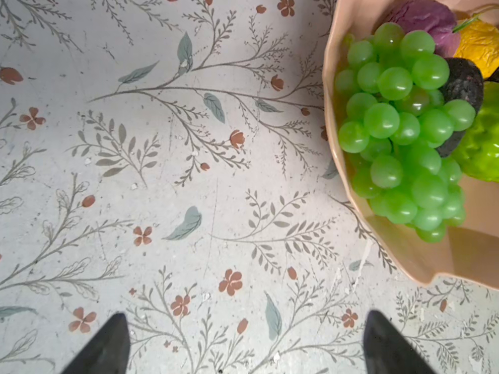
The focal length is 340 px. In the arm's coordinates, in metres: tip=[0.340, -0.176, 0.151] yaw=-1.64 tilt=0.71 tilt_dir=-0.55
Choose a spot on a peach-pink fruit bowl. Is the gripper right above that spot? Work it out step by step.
Peach-pink fruit bowl: at (482, 269)
Spot straight below the gripper: (163, 253)
Gap right in the image: about 0.219 m
Gap up in the image: about -0.017 m
Image right, in the arm's axes = (cos(yaw), sin(yaw)) = (cos(-1.64), sin(-1.64)) = (-0.069, -0.998)
Image up, in the arm's axes = (-sin(yaw), cos(yaw)) = (0.998, -0.069)
Move = gap right * image right + gap up * image up = 0.219 * (-0.069, -0.998) + (-0.017) * (0.998, -0.069) = (-0.032, -0.217) m
Target = tip + move = (0.340, -0.176) + (-0.032, -0.217) = (0.308, -0.393) m
Length of the move = sqrt((-0.032)^2 + (-0.217)^2) = 0.219 m
Lined up (within 0.02 m)? 0.219 >= 0.02, so no
